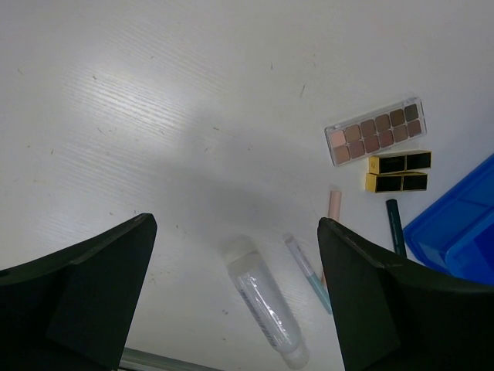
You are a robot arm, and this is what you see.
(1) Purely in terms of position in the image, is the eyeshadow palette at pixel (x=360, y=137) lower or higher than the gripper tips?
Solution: higher
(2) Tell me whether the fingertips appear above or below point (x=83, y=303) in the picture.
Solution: above
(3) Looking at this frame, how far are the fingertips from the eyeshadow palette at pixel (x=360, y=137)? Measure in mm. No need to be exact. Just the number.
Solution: 285
